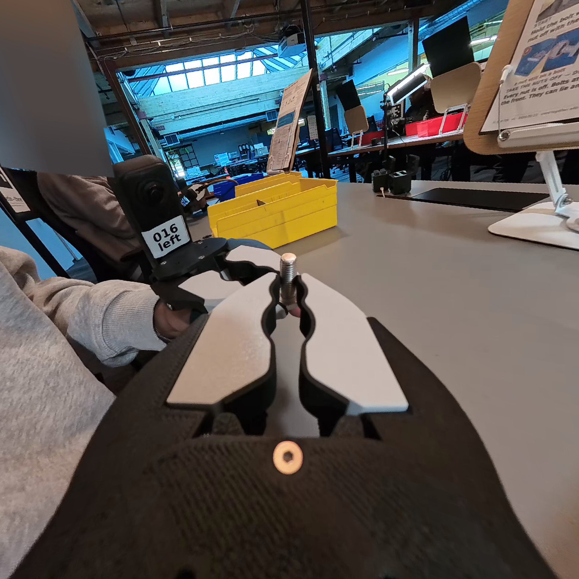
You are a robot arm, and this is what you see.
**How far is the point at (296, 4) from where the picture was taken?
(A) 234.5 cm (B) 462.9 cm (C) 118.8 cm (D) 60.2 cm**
B

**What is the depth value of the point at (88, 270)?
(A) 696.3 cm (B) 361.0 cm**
B

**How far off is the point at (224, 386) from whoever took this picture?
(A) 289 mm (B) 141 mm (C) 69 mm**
C

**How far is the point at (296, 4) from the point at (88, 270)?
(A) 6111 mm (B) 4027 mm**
A

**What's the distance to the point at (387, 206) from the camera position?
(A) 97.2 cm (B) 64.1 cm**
B

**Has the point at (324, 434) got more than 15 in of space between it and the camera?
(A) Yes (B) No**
B

